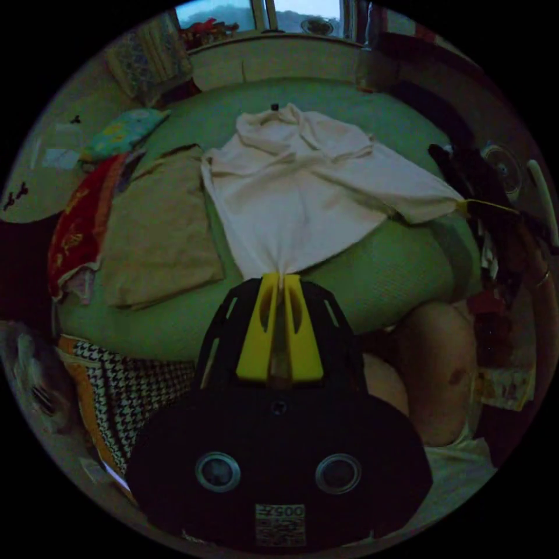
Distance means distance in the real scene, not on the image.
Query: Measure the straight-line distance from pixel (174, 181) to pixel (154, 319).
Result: approximately 19.4 in
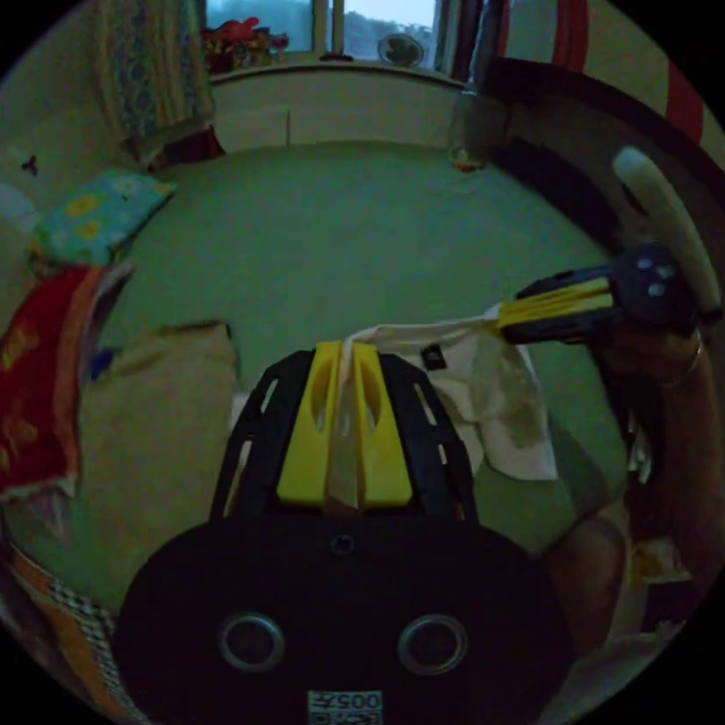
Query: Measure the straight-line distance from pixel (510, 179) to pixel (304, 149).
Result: approximately 67.2 in
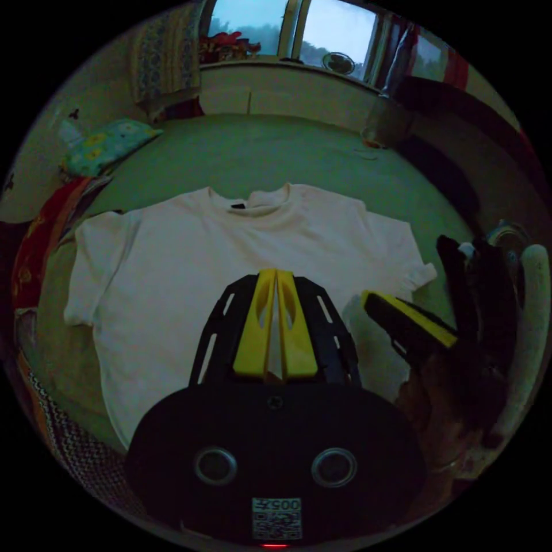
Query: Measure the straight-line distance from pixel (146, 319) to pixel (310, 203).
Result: approximately 21.4 in
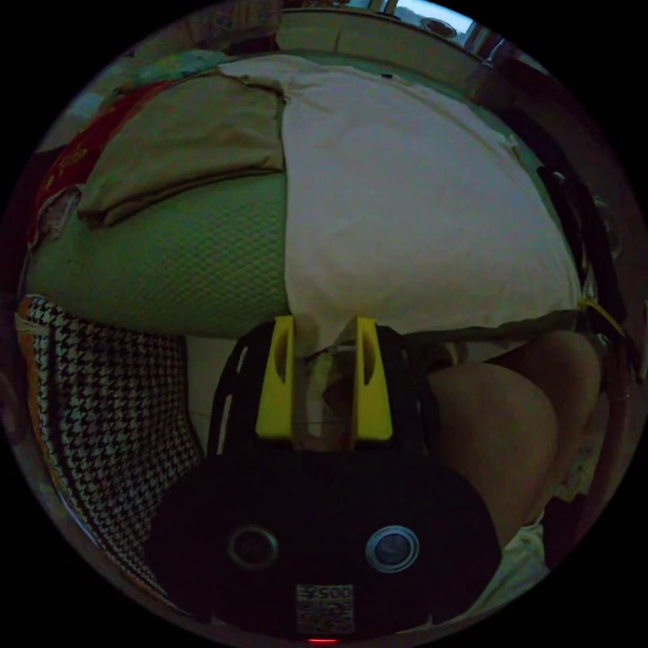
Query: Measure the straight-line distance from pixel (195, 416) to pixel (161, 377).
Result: approximately 15.5 in
